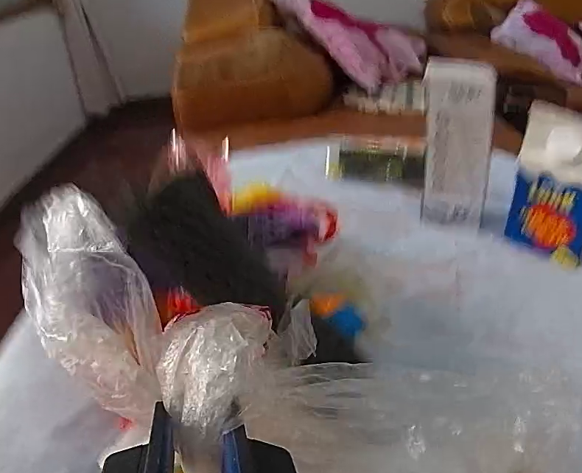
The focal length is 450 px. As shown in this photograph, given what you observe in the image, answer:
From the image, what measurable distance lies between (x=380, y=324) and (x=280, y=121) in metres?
1.038

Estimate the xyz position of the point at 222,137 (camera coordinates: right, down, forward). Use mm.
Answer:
(-173, -262, 1172)

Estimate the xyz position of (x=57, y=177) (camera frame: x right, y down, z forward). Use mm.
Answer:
(-1144, -327, 2056)

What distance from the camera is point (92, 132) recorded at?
2413 mm

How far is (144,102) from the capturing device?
8.663 feet

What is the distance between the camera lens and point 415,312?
0.293 metres

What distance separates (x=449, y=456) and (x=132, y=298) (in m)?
0.163

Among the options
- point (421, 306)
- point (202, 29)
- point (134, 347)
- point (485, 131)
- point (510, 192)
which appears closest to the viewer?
point (134, 347)

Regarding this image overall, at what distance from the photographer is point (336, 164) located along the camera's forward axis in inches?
17.38

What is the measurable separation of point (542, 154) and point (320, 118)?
979 mm

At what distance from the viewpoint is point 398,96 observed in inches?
55.38

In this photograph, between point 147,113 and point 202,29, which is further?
point 147,113

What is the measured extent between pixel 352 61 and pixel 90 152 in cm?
158.3

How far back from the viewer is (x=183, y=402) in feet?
0.365

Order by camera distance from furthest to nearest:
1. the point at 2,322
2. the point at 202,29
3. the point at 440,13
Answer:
the point at 440,13, the point at 202,29, the point at 2,322

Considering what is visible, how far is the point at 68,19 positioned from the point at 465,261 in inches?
100.10

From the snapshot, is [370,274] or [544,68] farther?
[544,68]

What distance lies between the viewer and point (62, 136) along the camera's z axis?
2175mm

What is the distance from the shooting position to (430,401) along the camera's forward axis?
0.727 ft

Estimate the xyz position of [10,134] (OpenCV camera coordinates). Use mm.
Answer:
(-1216, -502, 1727)

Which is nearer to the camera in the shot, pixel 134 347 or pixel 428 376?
pixel 134 347

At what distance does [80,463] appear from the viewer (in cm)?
19.4

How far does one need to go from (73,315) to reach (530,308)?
0.955ft
